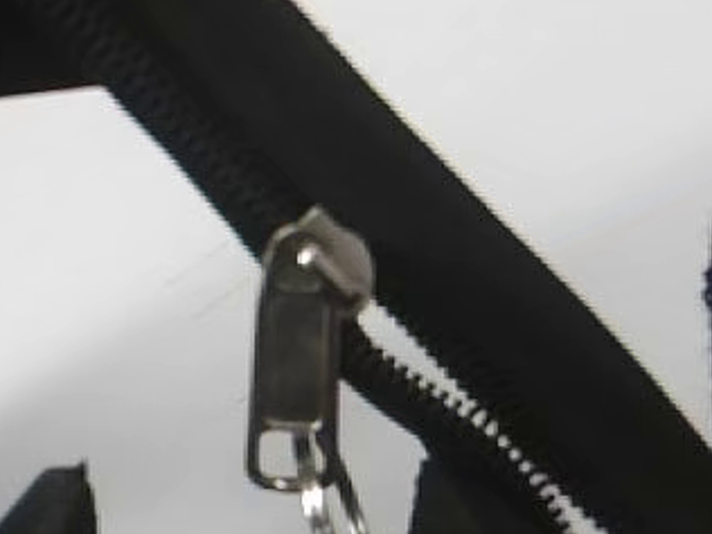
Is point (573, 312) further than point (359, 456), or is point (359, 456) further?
point (359, 456)

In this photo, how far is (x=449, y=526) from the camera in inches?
4.02

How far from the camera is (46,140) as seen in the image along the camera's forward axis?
51.1cm

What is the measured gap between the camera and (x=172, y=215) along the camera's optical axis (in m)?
0.449

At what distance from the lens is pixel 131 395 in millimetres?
400

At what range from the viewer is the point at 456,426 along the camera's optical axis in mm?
119

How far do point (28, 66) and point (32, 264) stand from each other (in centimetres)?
35.9

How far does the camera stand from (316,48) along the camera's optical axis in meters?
0.112

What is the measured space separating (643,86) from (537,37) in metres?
0.052

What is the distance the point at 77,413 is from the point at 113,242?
0.266 ft

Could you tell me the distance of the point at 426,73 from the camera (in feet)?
1.467

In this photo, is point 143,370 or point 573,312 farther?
point 143,370

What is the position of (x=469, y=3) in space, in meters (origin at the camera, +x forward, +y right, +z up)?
(0.463, 0.046, 0.107)

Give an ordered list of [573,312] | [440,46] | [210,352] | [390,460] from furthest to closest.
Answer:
[440,46]
[210,352]
[390,460]
[573,312]

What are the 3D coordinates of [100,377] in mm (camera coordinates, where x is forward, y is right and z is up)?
(410, -97, -42)

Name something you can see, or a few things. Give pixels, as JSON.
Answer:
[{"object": "zipper", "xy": [487, 420]}]

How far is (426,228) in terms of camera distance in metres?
0.113

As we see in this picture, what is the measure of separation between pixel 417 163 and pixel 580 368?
27mm
